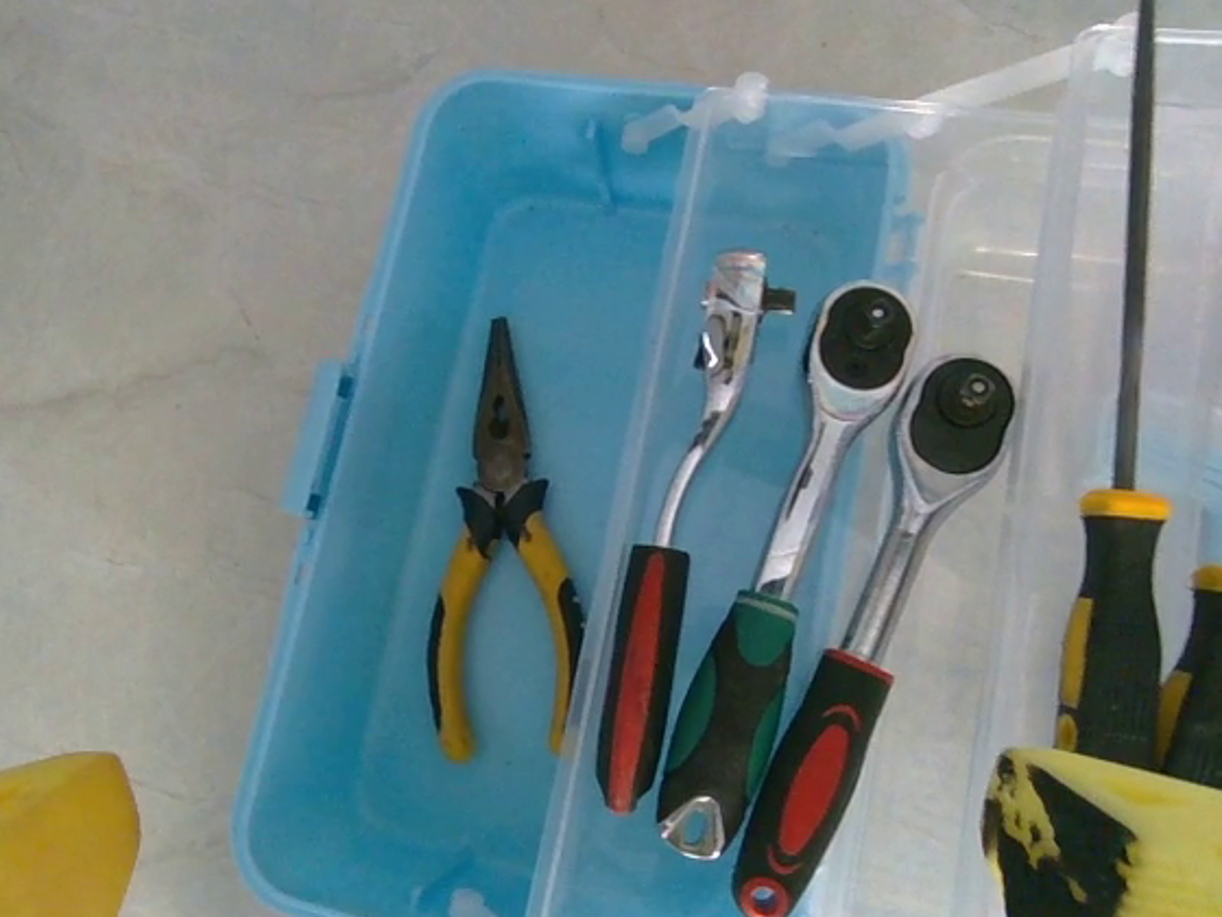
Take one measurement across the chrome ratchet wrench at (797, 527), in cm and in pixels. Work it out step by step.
Actual size ≈ 15.1 cm
Edge pixels: (682, 853), (883, 287)
Size in pixels = sqrt((883 - 682)^2 + (853 - 287)^2) = 601 px
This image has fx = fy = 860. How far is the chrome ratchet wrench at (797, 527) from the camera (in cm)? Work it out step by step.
Depth = focal length * actual size / size in pixels = 860 * 15.1 / 601 = 21.6 cm
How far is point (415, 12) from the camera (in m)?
0.38
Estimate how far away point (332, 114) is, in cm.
37.6
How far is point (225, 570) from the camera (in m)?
0.34
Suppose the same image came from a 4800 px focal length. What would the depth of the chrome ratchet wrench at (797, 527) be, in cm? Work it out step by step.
Depth = focal length * actual size / size in pixels = 4800 * 15.1 / 601 = 120.6 cm
